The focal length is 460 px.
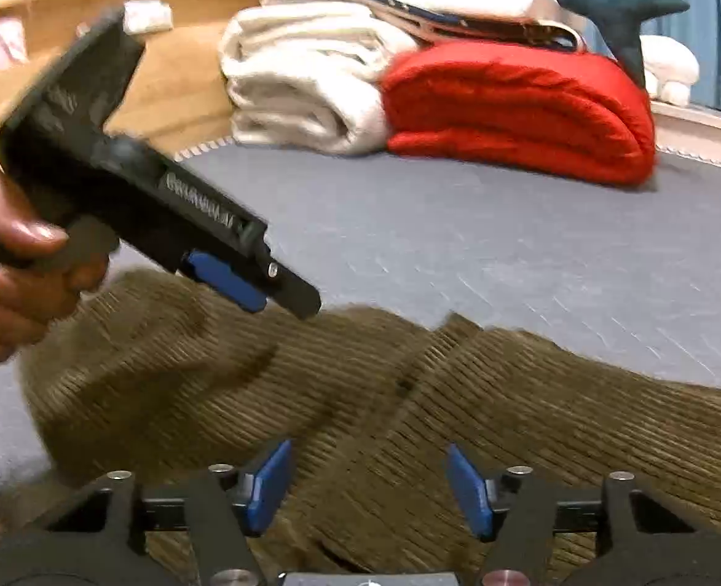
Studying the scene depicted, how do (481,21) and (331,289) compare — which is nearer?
(331,289)

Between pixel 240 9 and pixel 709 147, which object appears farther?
pixel 240 9

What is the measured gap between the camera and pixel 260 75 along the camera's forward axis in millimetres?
1190

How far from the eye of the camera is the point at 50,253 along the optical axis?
0.17m

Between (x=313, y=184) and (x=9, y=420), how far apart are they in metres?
0.66

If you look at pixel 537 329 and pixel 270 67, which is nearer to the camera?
pixel 537 329

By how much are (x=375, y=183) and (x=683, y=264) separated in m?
0.53

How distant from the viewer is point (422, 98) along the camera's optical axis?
37.68 inches

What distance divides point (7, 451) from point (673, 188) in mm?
1110

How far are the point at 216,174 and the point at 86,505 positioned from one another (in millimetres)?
1068

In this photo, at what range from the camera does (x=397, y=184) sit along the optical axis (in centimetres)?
80.7

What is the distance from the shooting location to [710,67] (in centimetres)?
131.3

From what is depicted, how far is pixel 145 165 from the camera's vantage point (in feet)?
0.62

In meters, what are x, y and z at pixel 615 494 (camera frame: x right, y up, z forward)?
(0.051, -0.039, 0.076)

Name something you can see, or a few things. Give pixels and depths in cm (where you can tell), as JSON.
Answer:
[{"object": "bed", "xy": [499, 248], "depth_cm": 52.8}, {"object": "pants", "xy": [499, 420]}]

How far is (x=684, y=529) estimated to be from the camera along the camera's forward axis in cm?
6.2

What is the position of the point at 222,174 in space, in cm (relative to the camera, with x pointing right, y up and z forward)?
(-32.1, 28.2, 102.8)

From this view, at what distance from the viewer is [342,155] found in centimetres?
108.7
